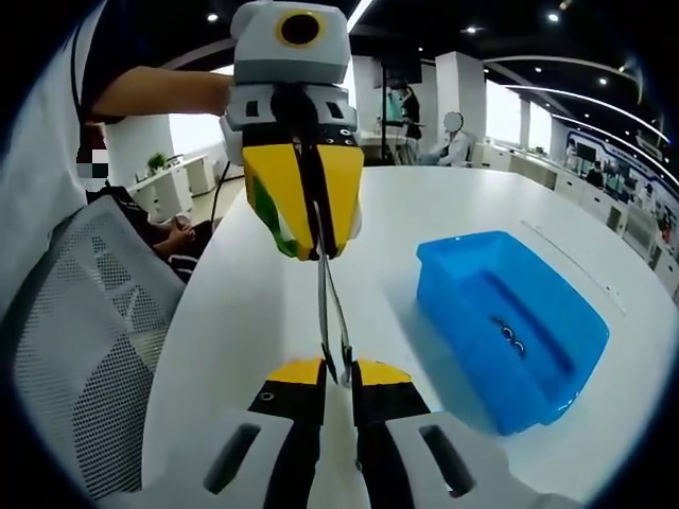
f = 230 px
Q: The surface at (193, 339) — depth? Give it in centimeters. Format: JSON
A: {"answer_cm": 16.3}
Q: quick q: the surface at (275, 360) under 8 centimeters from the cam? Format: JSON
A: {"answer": false}
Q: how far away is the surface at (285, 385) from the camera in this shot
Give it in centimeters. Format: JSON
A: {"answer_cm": 7.8}
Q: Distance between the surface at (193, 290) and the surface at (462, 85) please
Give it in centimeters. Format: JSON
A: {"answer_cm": 464.3}
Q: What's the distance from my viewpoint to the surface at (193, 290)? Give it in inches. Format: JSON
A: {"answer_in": 8.7}
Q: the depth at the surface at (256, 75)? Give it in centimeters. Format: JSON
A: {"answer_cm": 10.1}
